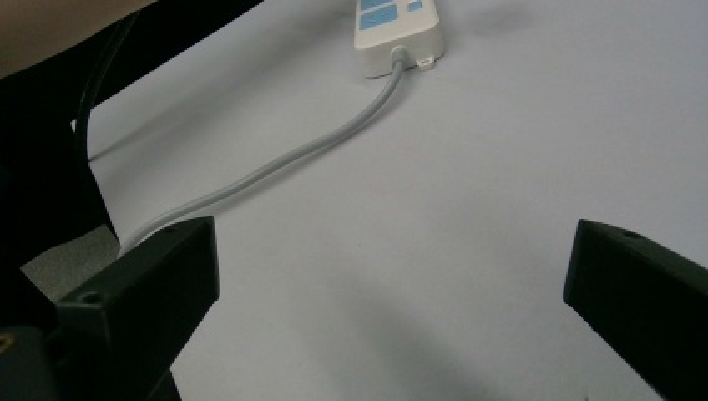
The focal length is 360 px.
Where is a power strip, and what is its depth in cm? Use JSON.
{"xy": [396, 22], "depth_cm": 29.2}
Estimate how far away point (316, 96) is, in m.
0.319
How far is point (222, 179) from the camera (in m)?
0.286
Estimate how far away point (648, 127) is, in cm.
18.3
